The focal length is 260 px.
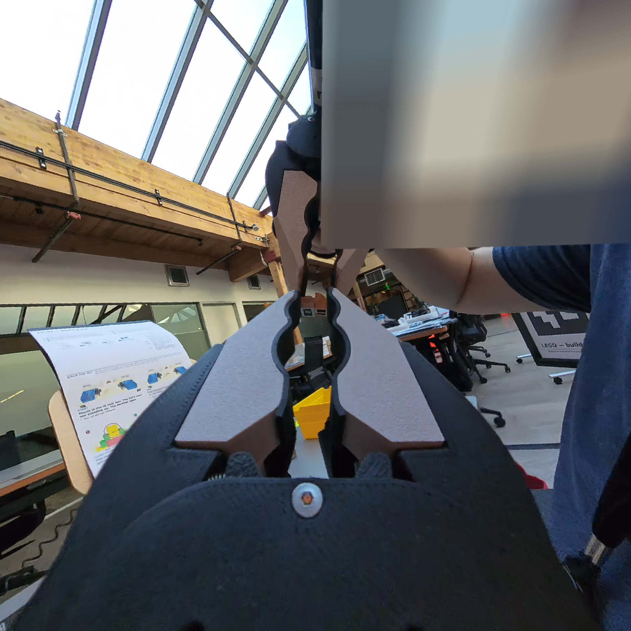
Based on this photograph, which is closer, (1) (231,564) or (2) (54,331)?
(1) (231,564)

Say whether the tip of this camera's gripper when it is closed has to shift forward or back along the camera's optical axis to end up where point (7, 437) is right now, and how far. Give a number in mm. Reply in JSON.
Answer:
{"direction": "forward", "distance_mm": 1683}

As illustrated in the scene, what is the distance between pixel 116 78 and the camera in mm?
3049

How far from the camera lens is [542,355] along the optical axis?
0.765m

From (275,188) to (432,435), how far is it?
0.568 ft

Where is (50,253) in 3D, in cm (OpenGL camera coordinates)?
(-354.4, 82.4, -354.0)

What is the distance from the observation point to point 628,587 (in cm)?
15.2

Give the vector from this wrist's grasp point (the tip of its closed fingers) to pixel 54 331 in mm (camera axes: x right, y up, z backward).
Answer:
(-650, -54, -508)

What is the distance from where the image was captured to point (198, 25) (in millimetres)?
3137

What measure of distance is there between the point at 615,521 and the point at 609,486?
19 millimetres

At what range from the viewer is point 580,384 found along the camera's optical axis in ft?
0.733

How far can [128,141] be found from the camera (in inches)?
139.24

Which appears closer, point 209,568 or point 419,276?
point 209,568

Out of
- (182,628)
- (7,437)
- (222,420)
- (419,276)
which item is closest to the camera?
(182,628)

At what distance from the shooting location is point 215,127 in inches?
164.41

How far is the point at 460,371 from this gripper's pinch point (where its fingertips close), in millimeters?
2046

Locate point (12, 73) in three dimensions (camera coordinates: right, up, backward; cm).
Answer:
(-293.1, 234.5, -256.5)

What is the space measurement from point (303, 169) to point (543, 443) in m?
2.162

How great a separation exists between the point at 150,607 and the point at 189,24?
4945 millimetres

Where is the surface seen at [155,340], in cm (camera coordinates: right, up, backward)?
(-45.6, -7.1, -75.6)

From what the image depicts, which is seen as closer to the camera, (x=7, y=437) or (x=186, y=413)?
(x=186, y=413)

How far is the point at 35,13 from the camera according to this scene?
7.944ft

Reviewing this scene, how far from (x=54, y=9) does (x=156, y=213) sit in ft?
6.122

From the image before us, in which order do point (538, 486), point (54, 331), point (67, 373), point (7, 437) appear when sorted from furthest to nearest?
point (7, 437)
point (538, 486)
point (54, 331)
point (67, 373)

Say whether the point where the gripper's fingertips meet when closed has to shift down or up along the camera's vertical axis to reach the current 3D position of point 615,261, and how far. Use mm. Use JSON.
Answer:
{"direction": "up", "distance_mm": 28}

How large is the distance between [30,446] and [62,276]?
209.5cm

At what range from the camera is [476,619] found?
38mm
